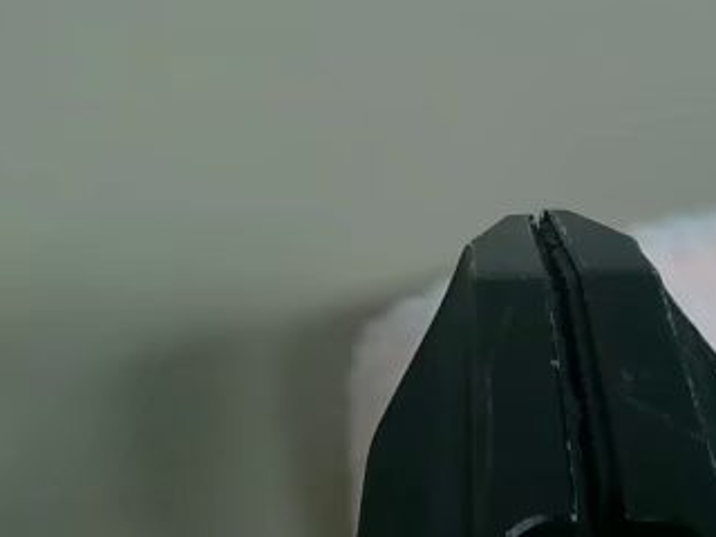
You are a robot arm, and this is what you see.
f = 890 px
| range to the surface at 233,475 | 0.183 meters |
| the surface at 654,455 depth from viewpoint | 0.061 meters |
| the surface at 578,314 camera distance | 0.072 meters |
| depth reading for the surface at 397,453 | 0.066 meters |
